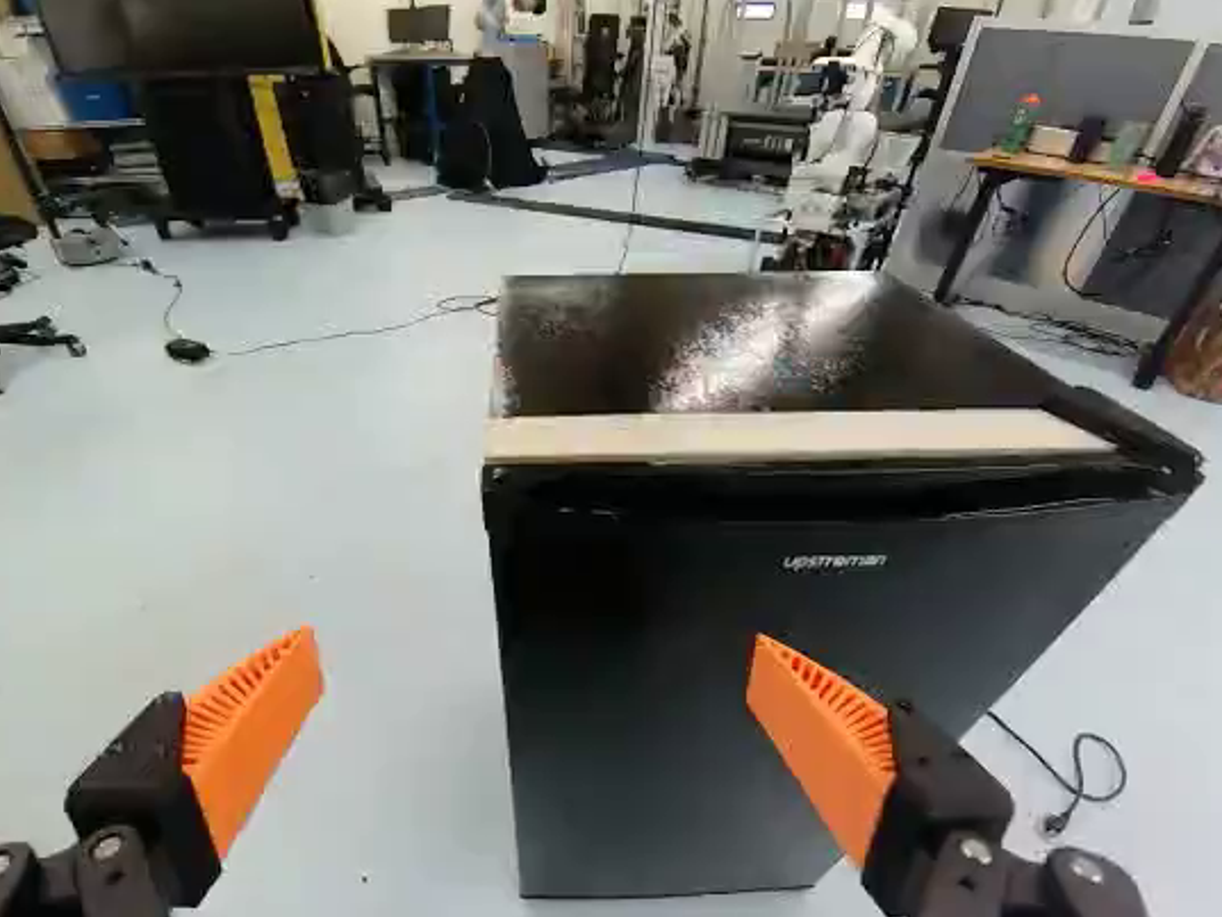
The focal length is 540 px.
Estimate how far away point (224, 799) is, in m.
0.124
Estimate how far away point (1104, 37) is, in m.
2.057
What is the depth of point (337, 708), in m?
1.094
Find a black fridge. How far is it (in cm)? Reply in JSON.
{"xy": [770, 333], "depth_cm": 52.1}
